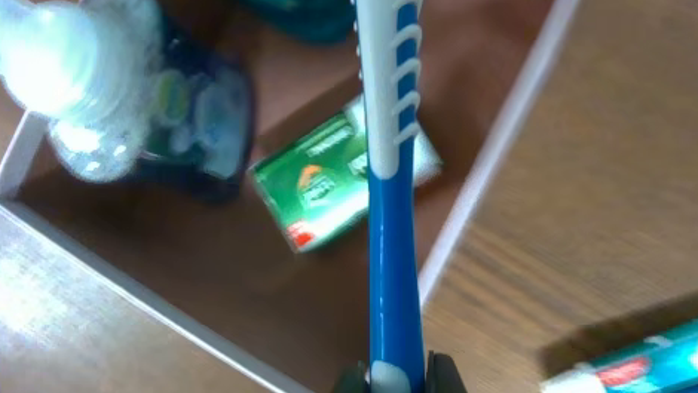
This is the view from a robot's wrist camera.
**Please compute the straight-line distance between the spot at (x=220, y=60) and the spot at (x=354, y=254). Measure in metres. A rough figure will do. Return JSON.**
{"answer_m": 0.13}

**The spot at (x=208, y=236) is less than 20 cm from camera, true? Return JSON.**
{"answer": false}

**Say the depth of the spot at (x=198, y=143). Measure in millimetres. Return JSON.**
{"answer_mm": 237}

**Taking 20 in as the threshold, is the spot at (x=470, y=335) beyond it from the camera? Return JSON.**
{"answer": false}

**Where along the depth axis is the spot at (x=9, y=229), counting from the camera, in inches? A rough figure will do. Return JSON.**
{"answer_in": 13}

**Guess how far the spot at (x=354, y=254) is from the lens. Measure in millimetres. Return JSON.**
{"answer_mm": 272}

